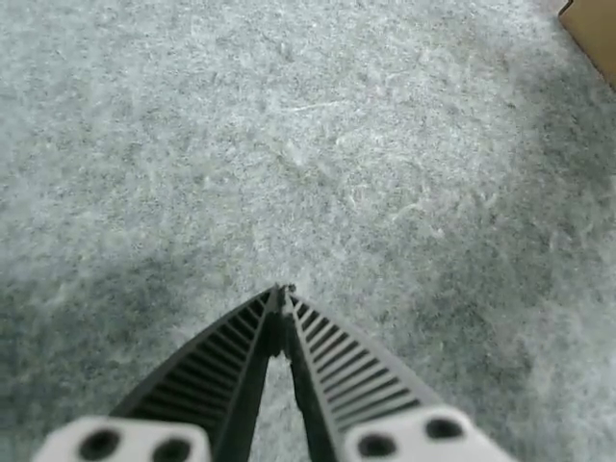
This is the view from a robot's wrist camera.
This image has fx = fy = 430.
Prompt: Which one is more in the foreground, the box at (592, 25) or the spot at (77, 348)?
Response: The spot at (77, 348) is closer to the camera.

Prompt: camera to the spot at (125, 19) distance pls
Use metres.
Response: 0.218 metres or so.

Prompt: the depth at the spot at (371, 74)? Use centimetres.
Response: Estimated at 24.3 centimetres.

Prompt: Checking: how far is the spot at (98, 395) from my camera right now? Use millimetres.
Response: The spot at (98, 395) sits about 154 millimetres away.

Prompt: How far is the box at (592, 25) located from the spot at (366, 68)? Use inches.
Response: Just about 6.6 inches.

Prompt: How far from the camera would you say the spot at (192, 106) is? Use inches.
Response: Around 8.2 inches.

